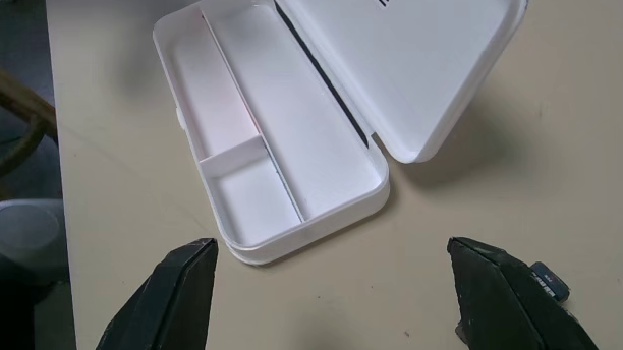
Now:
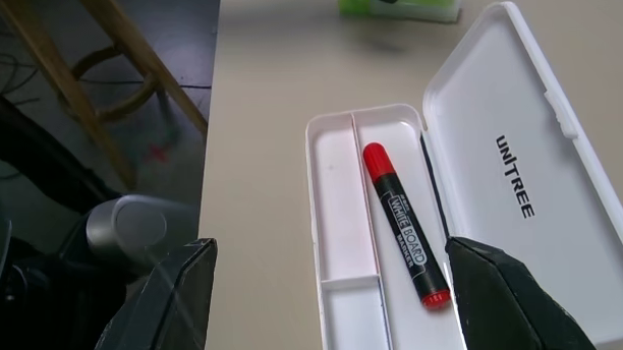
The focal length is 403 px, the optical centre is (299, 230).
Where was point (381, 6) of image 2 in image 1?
out of view
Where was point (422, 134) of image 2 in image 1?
[276, 1]
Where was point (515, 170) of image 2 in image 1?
out of view
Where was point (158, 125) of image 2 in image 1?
hidden
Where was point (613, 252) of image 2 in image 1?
out of view
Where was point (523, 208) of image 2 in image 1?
out of view
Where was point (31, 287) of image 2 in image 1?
out of view
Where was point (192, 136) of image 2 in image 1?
hidden
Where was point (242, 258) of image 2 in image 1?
[112, 175]
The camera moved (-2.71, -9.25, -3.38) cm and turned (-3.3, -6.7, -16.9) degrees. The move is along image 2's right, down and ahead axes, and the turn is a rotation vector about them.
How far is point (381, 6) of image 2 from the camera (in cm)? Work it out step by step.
Same point in image 1: out of view, so can't triangulate
Depth by eye ≈ 36.9 cm
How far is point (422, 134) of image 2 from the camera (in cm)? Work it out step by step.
Same point in image 1: (276, 1)
Lens distortion: small
Corrected for the turn = (276, 1) rotated by (3.3, 6.7, 16.9) degrees = (397, -23)
Disparity in y = -23 - 134 = -157 px
Pixels from centre = -23 - 230 = -253 px
Depth = (focal length * move down - pixels from centre * move ahead) / disparity = (403 * (-9.25) - (-253) * (-3.38)) / (-157) = (-3727.75 - 855.14) / (-157) = -4582.89 / (-157) = 29.2 cm
